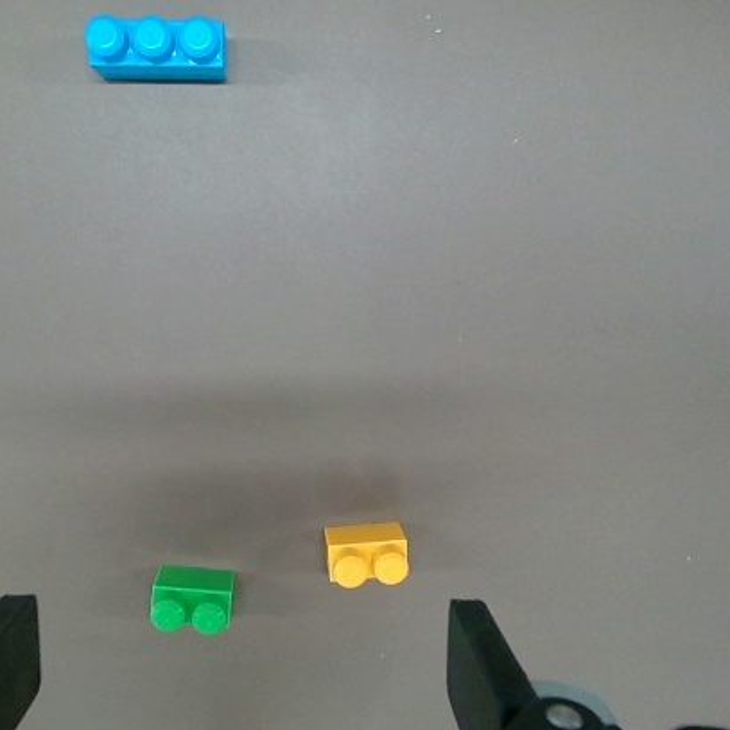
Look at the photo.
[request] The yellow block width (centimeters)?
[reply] Approx. 4.5 cm
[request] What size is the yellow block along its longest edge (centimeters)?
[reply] Approx. 6.4 cm
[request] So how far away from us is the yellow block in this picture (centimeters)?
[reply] Approx. 54.2 cm
